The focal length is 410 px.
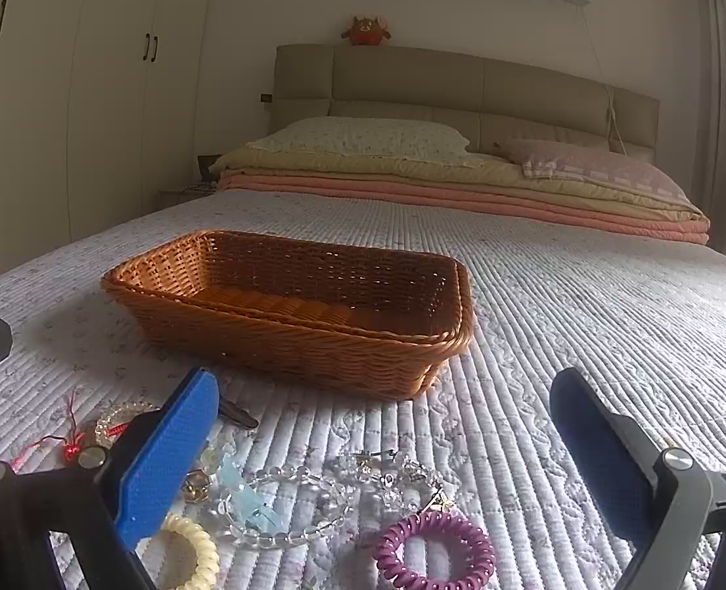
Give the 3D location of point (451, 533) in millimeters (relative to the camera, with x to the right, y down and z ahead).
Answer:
(42, 119, 172)

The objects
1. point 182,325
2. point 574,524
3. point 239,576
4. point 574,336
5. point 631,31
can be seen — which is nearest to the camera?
point 239,576

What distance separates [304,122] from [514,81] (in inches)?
37.88

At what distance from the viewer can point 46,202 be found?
41.57 inches

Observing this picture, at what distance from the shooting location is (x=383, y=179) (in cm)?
118.4

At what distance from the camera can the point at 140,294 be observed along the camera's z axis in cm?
26.1

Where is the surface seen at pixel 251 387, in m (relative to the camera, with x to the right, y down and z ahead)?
(-0.081, 0.068, 0.280)

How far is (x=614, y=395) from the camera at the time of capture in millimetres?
286

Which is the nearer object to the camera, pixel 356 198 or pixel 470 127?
pixel 356 198

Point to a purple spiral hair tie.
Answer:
(435, 556)

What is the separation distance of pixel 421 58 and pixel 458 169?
78.9cm

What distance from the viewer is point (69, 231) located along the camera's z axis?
120.0 centimetres

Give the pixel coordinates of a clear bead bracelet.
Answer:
(290, 506)

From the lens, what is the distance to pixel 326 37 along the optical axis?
1692mm

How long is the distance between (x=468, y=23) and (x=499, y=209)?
1.129m

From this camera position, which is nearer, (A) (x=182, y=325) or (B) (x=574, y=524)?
(B) (x=574, y=524)

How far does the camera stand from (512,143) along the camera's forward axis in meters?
1.308

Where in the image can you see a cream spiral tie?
(192, 552)

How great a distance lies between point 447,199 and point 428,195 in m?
0.056

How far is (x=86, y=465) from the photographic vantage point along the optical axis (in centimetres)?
6.3
